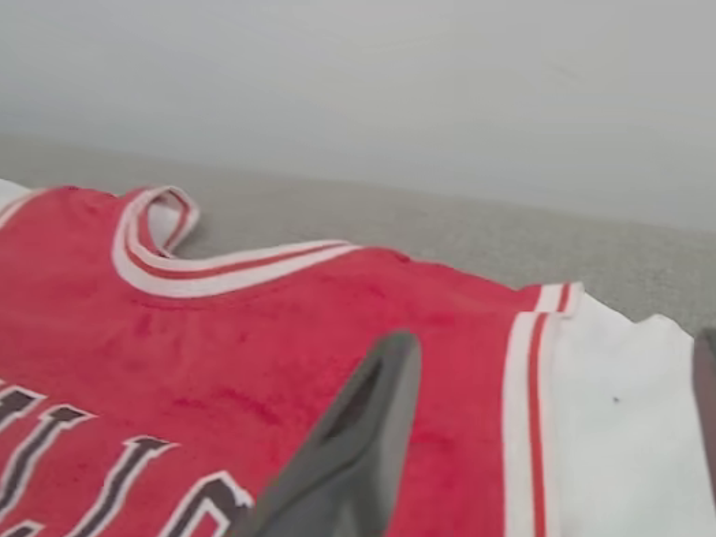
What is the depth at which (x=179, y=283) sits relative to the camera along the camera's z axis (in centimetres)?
30.5

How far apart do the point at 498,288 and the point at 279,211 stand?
0.149 metres

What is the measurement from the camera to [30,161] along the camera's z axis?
469 millimetres

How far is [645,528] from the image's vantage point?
195 millimetres

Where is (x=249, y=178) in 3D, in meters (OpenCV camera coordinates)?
(-0.060, -0.053, 0.421)

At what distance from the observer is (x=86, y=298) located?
31.9 cm

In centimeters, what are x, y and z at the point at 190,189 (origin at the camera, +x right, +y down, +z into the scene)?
(-9.0, -4.5, 41.3)

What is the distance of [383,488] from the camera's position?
0.088 meters

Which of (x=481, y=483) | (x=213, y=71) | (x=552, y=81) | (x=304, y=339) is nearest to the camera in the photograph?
(x=481, y=483)

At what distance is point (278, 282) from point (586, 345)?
0.125m

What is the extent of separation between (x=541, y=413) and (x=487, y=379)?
0.92 inches

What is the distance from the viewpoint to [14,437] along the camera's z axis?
269mm

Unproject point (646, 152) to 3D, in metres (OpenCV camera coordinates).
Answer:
(0.215, -0.088, 0.478)

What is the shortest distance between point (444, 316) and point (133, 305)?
5.12 inches

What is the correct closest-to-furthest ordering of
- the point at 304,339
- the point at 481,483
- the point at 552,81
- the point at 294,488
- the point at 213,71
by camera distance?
the point at 294,488, the point at 481,483, the point at 304,339, the point at 552,81, the point at 213,71

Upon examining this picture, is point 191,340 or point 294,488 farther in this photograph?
point 191,340

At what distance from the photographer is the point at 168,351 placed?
286 mm

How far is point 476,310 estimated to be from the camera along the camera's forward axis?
10.32 inches

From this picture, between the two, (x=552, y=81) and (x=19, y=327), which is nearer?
(x=19, y=327)

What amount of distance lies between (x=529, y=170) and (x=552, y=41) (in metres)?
0.105

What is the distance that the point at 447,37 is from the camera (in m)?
0.485

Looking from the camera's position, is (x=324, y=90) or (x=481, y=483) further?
(x=324, y=90)

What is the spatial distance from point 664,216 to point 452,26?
8.65 inches
